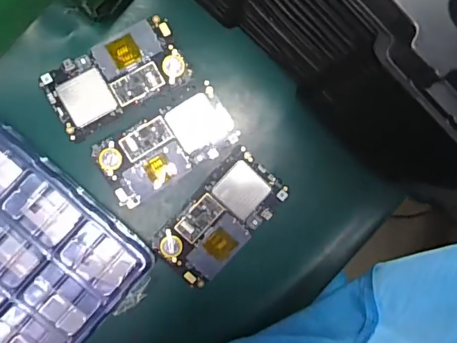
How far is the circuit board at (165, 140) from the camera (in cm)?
42.7
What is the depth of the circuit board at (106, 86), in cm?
42.0
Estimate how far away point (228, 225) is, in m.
0.43
